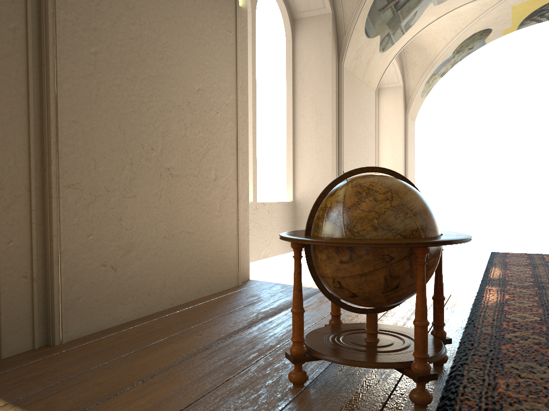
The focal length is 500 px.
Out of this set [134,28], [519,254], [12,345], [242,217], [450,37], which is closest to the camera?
[12,345]

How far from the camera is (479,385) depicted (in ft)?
10.3

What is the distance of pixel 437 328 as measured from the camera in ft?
11.7

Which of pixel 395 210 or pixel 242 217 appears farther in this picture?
pixel 242 217

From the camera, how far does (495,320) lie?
4786 millimetres

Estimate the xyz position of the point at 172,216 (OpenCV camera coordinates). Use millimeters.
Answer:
(-1149, 127, 5589)

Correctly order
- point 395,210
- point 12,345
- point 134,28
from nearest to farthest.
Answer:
point 395,210 < point 12,345 < point 134,28

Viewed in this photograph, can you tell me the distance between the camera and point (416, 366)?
2869mm

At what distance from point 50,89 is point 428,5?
37.7 feet

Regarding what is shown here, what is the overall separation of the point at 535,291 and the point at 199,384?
4783 millimetres

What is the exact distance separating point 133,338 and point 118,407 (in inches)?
57.8

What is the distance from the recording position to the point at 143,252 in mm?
5135

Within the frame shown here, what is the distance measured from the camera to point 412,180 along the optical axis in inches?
758

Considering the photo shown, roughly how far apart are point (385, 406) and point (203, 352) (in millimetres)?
1603

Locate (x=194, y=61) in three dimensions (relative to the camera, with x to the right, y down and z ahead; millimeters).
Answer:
(-965, -1728, 5965)

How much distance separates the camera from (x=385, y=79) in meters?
17.9

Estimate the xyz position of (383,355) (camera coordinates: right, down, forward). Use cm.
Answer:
(68, 94, 309)

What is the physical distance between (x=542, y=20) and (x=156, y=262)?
17.7 m

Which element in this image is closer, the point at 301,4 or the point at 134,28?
the point at 134,28

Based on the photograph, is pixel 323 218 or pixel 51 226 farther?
pixel 51 226

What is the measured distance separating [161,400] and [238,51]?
202 inches

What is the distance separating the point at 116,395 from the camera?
3.07 meters

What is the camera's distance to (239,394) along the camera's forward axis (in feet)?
10.1
